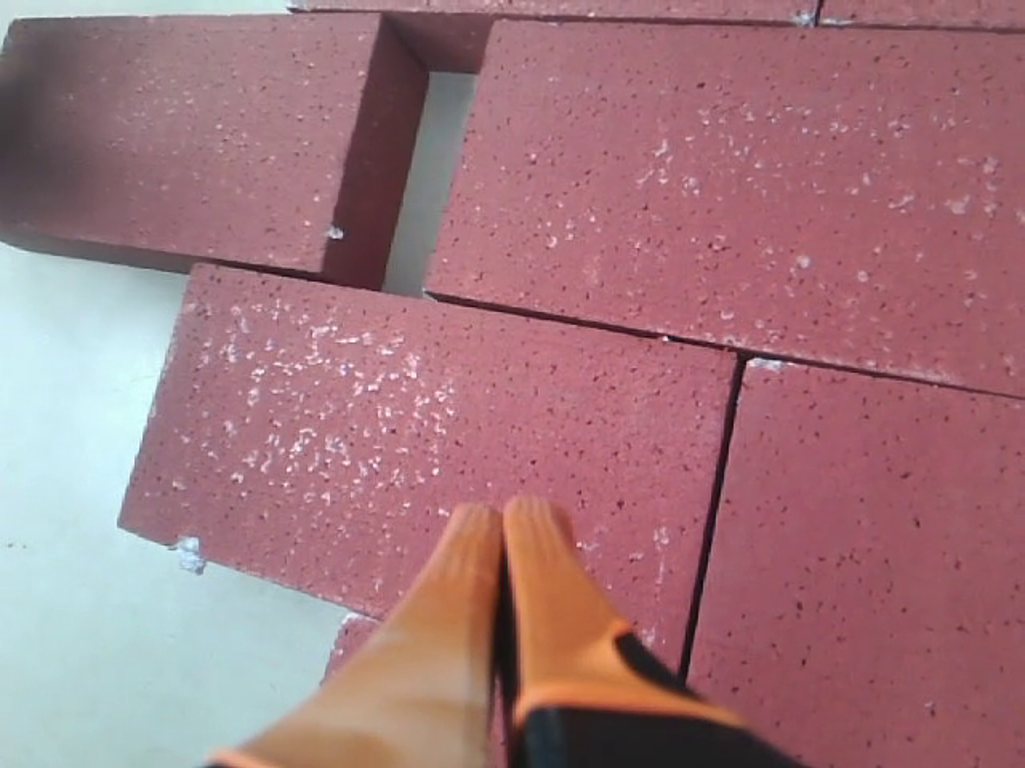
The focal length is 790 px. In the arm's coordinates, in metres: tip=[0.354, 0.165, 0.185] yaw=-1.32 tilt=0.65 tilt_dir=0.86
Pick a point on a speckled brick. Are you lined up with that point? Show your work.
Speckled brick: at (325, 416)
Going straight down, the gripper lands at: (683, 519)
Offset right in the image ≈ -0.142 m
Offset up in the image ≈ 0.035 m
Image right, in the arm's axes = (cos(yaw), sin(yaw)) = (cos(-1.32), sin(-1.32)) = (0.248, -0.969)
Image up, in the arm's axes = (-sin(yaw), cos(yaw)) = (0.969, 0.248)
Move = offset right · image right + offset up · image up = -0.142 · (0.248, -0.969) + 0.035 · (0.969, 0.248) = (-0.001, 0.146) m
Goal = tip + move = (0.354, 0.165) + (-0.001, 0.146) = (0.353, 0.311) m
Distance to move = √((-0.001)² + 0.146²) = 0.146 m
Lined up (within 0.02 m)? 0.146 ≥ 0.02, so no
